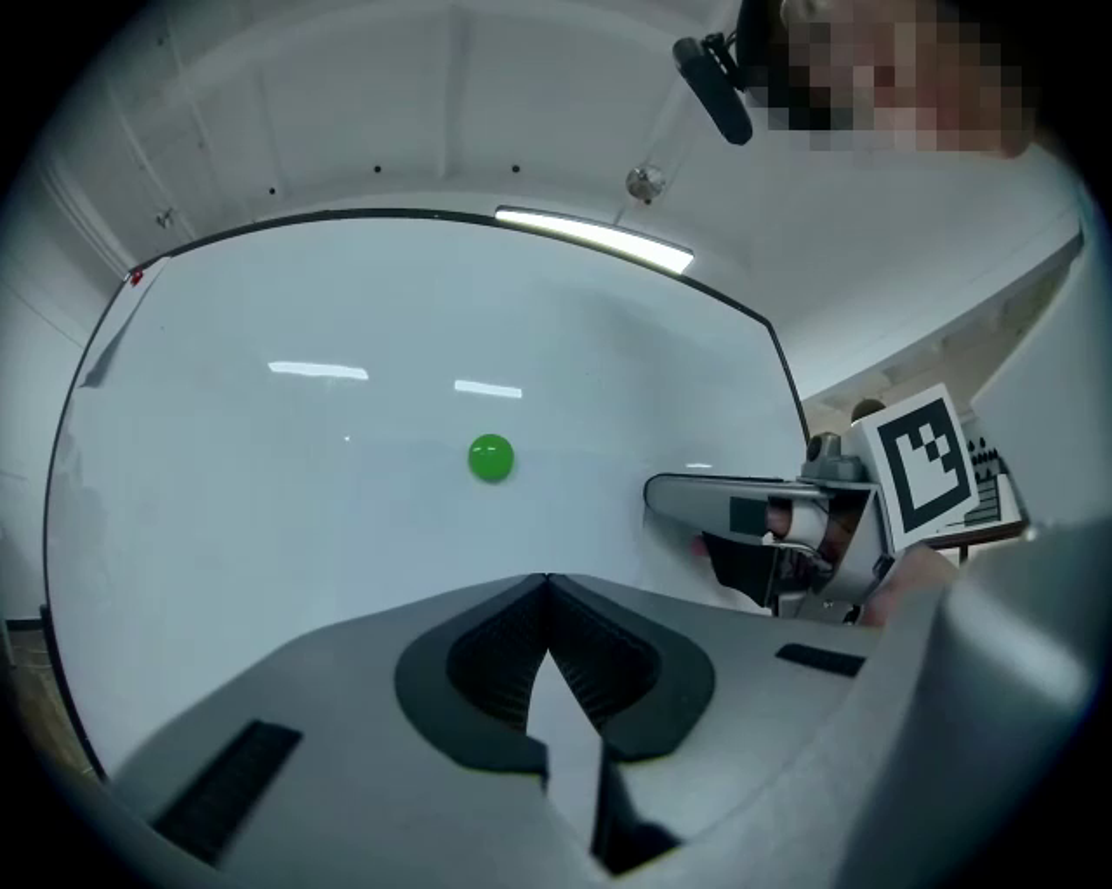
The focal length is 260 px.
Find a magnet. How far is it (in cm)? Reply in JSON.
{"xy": [490, 460], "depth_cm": 16.7}
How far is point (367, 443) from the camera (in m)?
0.15
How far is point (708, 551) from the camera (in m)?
0.17
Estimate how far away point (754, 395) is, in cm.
29.2
